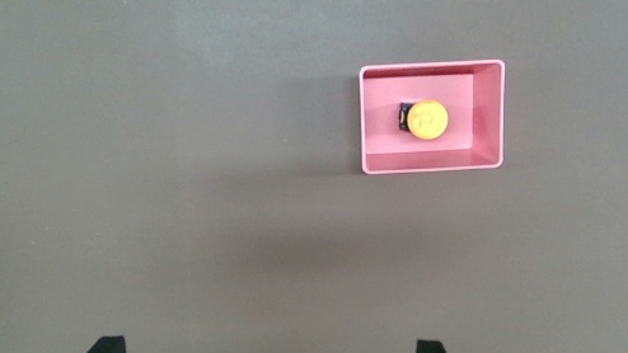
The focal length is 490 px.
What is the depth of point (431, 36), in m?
0.544
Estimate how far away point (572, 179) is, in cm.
57.7
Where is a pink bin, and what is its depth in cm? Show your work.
Pixel: (492, 121)
Endpoints: (360, 120), (502, 114)
Size in pixels = sqrt((502 - 360)**2 + (120 - 114)**2) = 142 px
Real size ~ 15.2 cm
Depth = focal length * real size / size in pixels = 490 * 15.2 / 142 = 52.5 cm
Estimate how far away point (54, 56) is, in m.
0.545
